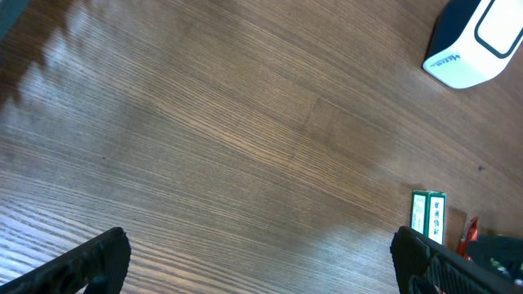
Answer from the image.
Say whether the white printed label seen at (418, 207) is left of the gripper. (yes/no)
no
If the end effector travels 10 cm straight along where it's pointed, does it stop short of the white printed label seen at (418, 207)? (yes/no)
yes
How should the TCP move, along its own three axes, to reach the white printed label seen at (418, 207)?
21.2 cm to the right, then 15.8 cm down, then 21.6 cm forward
